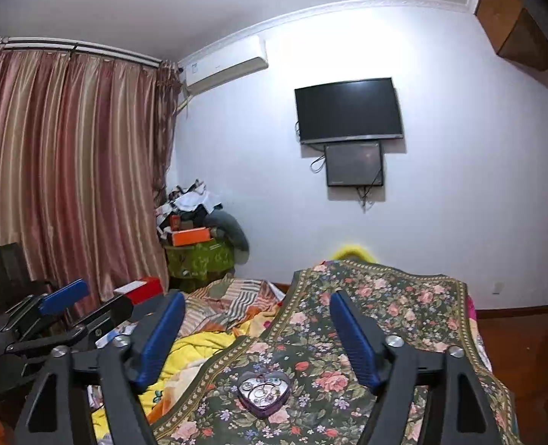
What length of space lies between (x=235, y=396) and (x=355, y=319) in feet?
1.293

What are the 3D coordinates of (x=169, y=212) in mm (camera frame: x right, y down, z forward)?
(-876, -94, 1846)

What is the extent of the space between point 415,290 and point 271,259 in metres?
1.276

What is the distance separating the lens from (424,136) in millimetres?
1238

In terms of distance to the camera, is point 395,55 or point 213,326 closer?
point 213,326

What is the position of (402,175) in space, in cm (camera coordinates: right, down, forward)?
(84.7, -31.7, 135.6)

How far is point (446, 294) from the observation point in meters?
0.683

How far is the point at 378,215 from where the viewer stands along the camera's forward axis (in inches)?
57.98

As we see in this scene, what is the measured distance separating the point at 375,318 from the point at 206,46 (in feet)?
8.195

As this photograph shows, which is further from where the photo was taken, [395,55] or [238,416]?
[395,55]

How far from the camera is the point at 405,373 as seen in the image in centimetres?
6.3

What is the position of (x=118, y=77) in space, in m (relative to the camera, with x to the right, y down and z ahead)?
(-1.373, -1.363, 1.484)

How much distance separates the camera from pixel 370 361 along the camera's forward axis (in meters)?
0.076

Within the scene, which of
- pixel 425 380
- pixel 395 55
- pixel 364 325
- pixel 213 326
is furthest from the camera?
pixel 395 55

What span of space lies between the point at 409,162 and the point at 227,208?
4.844ft

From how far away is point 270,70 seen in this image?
162.5cm

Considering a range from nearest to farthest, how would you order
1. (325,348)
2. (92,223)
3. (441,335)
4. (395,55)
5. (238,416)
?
(238,416) → (325,348) → (441,335) → (395,55) → (92,223)

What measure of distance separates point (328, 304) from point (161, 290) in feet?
3.154

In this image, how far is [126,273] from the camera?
1.573 metres

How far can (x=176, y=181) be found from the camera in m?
2.171

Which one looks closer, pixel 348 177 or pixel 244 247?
pixel 348 177

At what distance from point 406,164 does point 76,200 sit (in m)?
2.293

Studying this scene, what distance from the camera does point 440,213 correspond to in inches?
49.88
